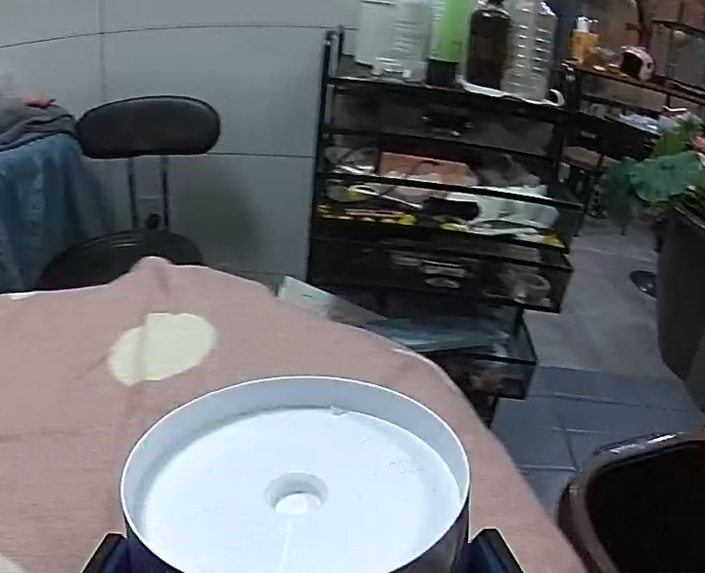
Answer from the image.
**Question:** What's the depth to the surface at 440,39?
**Answer:** 88.5 centimetres

**Question:** How far does the surface at 396,410 lie from the point of view of this shot?
**Answer:** 11.6 centimetres

**Question:** What is the depth value of the surface at 409,515?
**Answer:** 9.2 centimetres

**Question:** How far into the scene is the surface at 171,112, counting from the camera?
**Answer:** 119.4 centimetres

**Question:** distance camera the surface at 306,479
**Answer:** 10.0 centimetres

